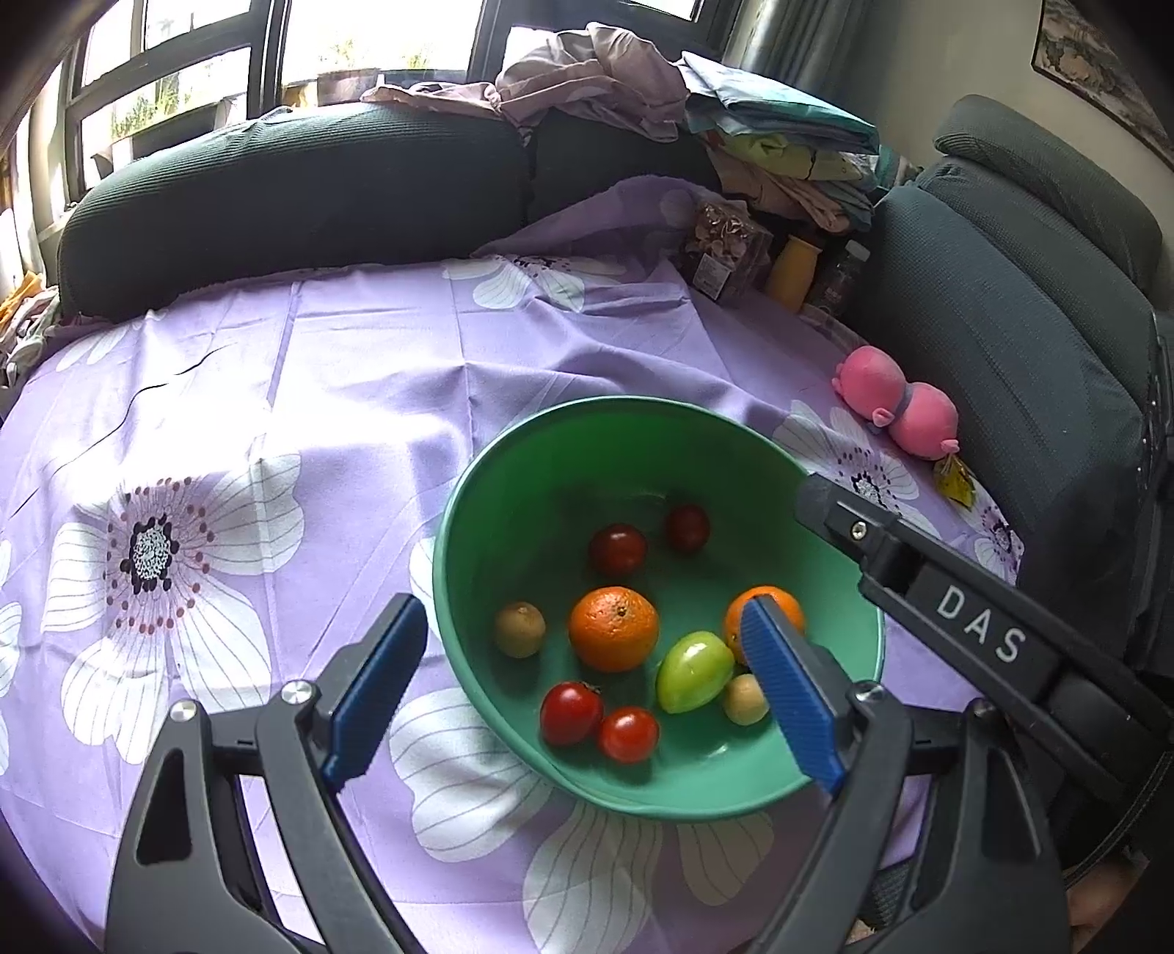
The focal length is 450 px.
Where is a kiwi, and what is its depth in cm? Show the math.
Location: (519, 629)
Opposite edges: (493, 630), (546, 630)
Size in the image = 546 - 493 = 53 px
Real size ≈ 2.4 cm
Distance from the camera = focal length · real size / size in the image = 450 · 2.4 / 53 = 20.4 cm
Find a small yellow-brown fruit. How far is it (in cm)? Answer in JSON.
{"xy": [745, 698], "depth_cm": 19.1}
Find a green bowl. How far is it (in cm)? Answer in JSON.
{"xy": [513, 470], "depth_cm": 20.8}
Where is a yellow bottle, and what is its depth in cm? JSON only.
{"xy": [793, 275], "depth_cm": 57.5}
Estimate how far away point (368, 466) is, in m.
0.230
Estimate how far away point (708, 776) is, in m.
0.169
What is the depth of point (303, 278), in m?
0.395
